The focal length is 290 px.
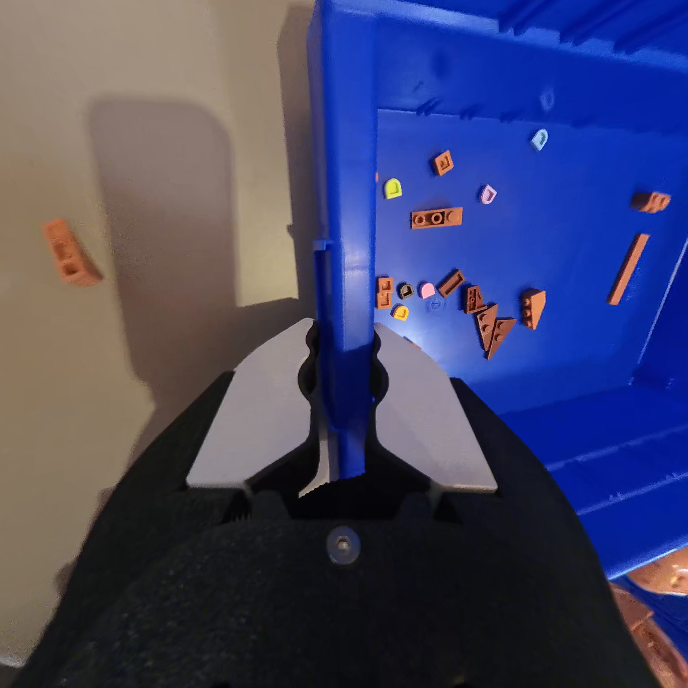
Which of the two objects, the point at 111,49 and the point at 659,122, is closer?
the point at 111,49

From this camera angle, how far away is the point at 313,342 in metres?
0.12

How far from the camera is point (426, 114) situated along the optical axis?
0.13 m

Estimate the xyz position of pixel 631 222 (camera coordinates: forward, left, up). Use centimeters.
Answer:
(19.0, -19.0, 8.0)

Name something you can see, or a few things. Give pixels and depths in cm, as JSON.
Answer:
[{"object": "single orange brick", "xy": [70, 253], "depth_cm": 11.2}]

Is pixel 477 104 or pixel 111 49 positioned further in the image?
pixel 477 104

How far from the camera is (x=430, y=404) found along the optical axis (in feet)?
0.28

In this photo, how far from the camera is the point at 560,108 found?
0.14 meters

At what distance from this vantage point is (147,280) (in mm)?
128

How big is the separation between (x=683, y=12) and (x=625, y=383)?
248 millimetres

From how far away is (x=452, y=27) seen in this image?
87 millimetres

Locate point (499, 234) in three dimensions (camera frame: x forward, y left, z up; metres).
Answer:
(0.165, -0.089, 0.062)

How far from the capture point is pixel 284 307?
5.91 inches

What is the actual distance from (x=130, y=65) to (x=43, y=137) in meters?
0.04

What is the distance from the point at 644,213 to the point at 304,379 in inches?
9.87

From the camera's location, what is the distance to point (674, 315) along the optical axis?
0.729 ft

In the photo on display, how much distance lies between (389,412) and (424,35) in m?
0.12

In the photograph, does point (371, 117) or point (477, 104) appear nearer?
point (371, 117)
